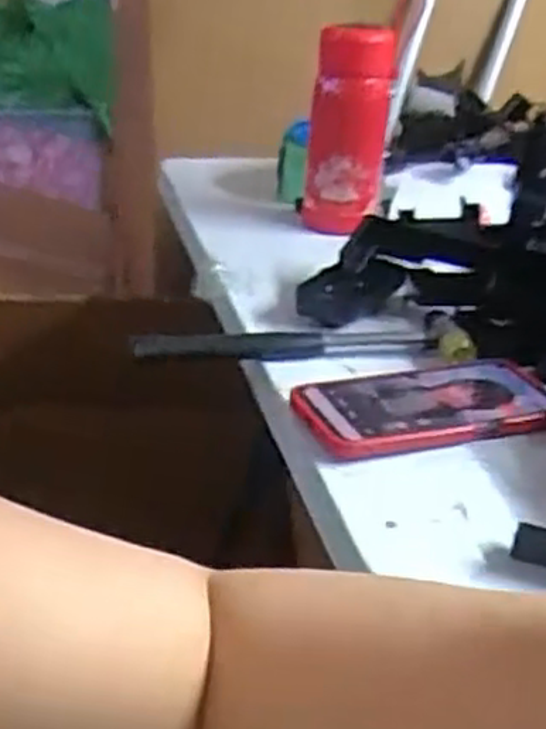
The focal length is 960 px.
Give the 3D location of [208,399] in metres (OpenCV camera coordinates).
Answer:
(-0.077, 0.043, 1.144)

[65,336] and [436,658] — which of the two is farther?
[65,336]

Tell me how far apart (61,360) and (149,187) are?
0.49 metres

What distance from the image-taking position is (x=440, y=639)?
27.7cm

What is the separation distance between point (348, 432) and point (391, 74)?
431mm

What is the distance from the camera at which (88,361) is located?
1.11 m

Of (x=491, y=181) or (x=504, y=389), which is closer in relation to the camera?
(x=504, y=389)

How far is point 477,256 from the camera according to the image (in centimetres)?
75.8

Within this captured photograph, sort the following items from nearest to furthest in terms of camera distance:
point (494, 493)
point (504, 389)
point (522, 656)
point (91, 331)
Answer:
point (522, 656) → point (494, 493) → point (504, 389) → point (91, 331)

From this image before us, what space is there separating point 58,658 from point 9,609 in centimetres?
2.1

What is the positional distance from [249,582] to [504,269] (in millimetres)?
458

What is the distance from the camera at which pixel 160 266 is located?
1.52 metres

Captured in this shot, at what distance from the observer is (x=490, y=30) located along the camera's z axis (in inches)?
50.04

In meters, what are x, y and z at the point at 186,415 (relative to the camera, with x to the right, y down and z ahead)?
(-0.105, 0.062, 1.155)

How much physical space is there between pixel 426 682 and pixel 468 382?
378mm

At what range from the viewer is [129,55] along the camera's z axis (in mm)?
1487

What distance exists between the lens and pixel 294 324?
700 mm

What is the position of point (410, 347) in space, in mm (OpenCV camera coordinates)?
(97, -12, 684)

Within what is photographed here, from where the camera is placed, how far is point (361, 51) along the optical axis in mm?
863

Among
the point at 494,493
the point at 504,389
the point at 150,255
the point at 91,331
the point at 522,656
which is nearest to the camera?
the point at 522,656

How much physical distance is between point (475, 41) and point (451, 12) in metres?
0.05

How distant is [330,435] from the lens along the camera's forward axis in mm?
561

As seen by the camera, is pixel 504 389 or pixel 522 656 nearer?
pixel 522 656
